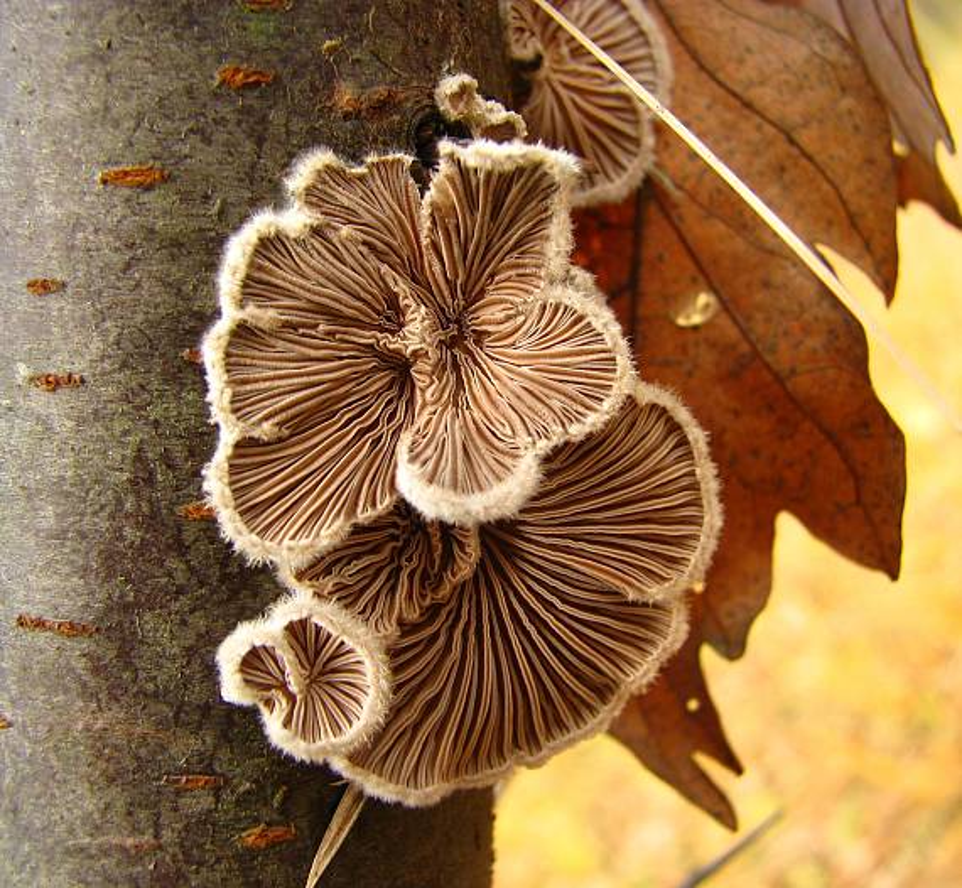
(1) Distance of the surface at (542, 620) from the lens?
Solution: ~8.6 centimeters.
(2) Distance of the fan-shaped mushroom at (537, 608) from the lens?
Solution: ~8.5 centimeters.
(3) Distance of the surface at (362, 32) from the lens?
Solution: ~8.0 centimeters.
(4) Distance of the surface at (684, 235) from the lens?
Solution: ~11.0 centimeters.
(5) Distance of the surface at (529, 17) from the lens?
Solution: ~9.4 centimeters.
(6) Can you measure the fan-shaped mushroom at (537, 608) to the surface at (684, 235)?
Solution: ~3.7 centimeters.
